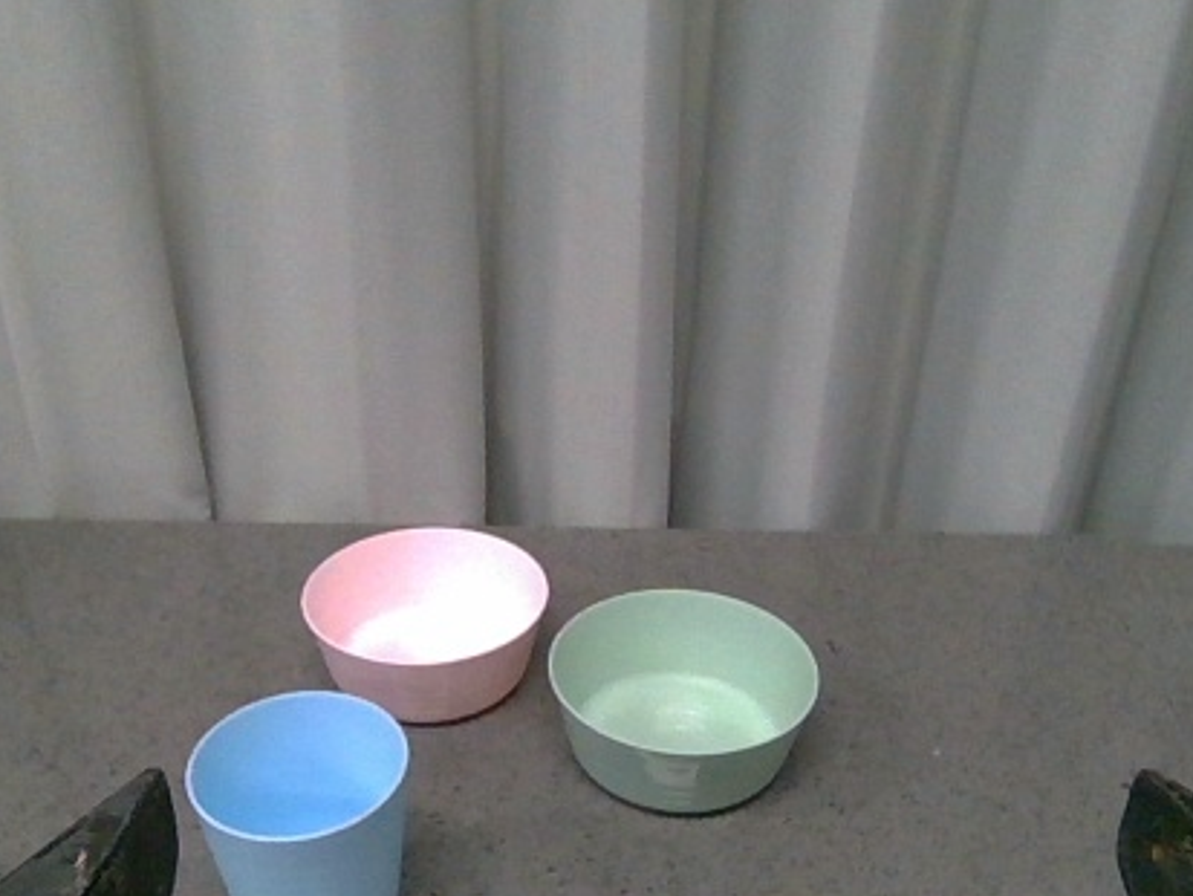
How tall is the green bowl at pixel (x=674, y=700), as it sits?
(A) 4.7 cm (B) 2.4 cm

(A) 4.7 cm

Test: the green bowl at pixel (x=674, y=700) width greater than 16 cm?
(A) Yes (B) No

(B) No

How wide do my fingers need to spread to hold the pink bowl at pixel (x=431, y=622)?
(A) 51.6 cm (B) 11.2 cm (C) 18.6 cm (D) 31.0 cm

(B) 11.2 cm

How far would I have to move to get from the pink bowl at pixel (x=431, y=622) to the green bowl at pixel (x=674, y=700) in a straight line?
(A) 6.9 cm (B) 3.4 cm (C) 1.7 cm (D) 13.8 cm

(D) 13.8 cm

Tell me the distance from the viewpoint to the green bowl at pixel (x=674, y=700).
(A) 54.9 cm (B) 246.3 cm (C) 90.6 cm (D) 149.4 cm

(A) 54.9 cm

